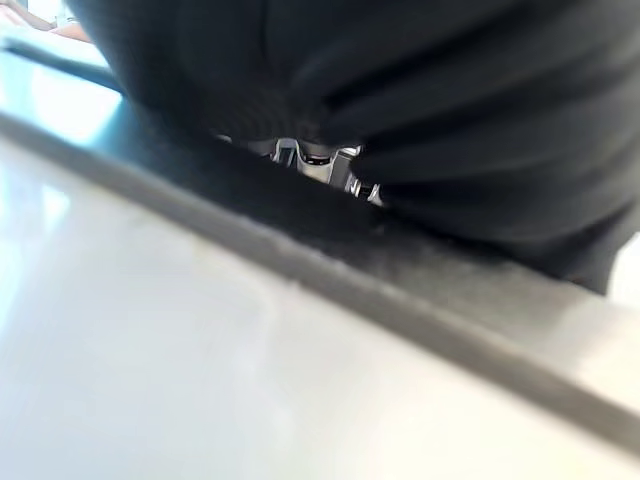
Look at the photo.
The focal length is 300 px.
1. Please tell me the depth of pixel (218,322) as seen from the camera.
approximately 3.5 inches
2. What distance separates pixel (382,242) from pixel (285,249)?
approximately 0.9 inches
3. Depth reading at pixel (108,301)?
approximately 3.6 inches
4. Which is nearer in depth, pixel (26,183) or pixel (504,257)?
pixel (504,257)
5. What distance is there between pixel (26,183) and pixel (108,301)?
approximately 3.8 inches
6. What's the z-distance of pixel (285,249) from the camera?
approximately 2.8 inches
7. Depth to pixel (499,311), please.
approximately 2.7 inches
